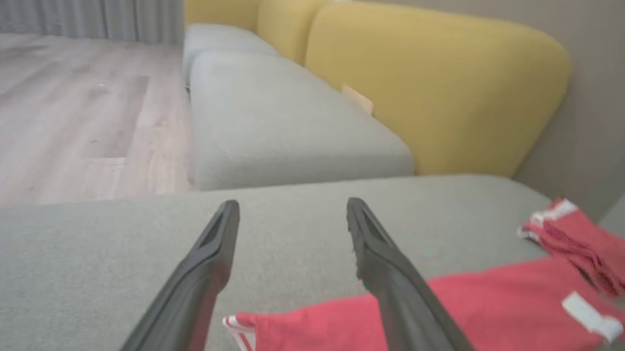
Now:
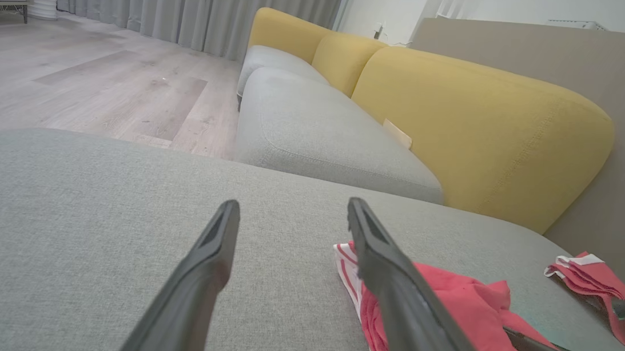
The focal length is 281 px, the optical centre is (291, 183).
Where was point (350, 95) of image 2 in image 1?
[302, 63]
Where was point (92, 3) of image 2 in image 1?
[1, 14]
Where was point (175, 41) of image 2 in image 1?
[104, 36]
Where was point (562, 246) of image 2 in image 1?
[534, 181]
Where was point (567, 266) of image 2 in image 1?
[541, 225]
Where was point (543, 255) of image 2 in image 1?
[518, 210]
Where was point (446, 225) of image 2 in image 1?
[421, 208]
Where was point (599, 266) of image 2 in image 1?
[574, 217]
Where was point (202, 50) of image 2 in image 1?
[137, 39]
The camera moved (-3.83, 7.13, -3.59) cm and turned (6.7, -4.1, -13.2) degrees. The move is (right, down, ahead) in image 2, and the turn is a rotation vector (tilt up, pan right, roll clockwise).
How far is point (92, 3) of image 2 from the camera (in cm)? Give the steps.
In image 1: (1, 14)
Lens distortion: too large to triangulate
Depth ≈ 299.5 cm
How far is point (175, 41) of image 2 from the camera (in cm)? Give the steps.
In image 1: (104, 36)
Lens distortion: small
Corrected for the turn = (104, 36) rotated by (-6.7, 4.1, 13.2) degrees = (172, 48)
Shift in y = 48 − 41 = 7 px, too small to triangulate
Depth ≈ 329.7 cm
